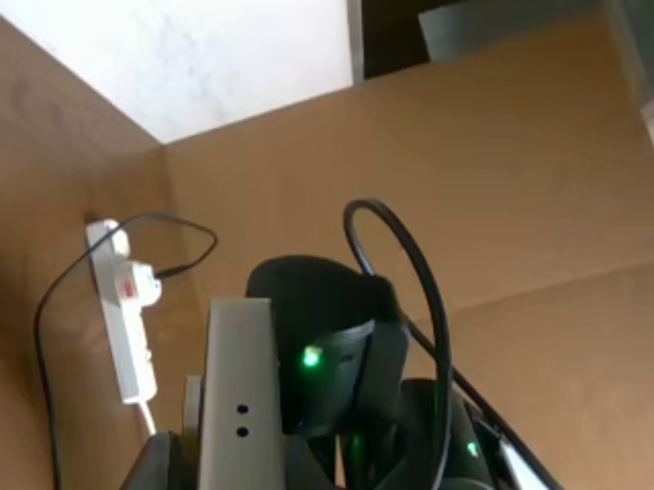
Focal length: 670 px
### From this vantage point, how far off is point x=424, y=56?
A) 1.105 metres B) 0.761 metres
A)

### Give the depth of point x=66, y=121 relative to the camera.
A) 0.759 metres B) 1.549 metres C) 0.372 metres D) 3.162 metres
A)

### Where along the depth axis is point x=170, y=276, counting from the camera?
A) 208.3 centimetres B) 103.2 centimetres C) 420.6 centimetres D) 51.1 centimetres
B)

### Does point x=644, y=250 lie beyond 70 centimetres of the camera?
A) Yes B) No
A)

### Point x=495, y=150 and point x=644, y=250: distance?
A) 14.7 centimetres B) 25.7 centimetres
B)

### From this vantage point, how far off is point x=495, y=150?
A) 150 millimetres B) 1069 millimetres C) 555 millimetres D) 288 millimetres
B)

